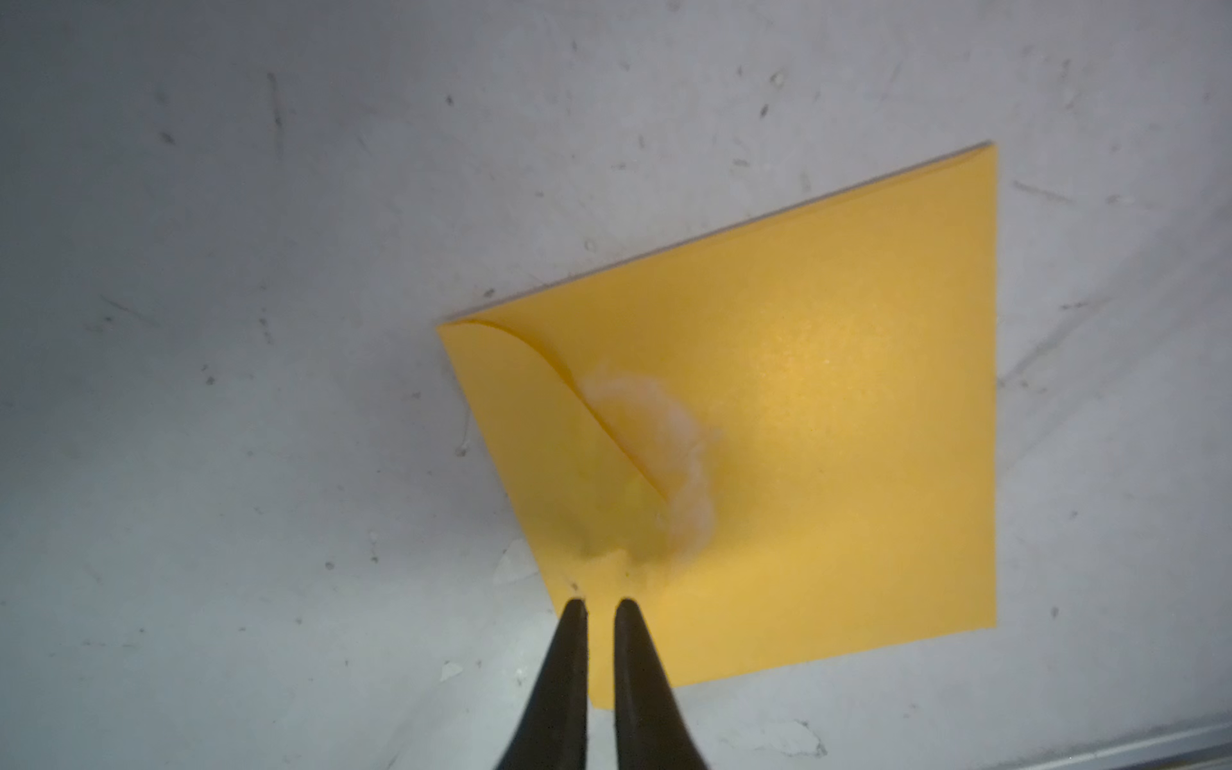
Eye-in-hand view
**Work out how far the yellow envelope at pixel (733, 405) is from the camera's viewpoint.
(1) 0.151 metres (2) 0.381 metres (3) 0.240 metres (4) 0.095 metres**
4

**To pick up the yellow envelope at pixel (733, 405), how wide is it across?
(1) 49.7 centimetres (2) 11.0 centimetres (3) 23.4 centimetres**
2

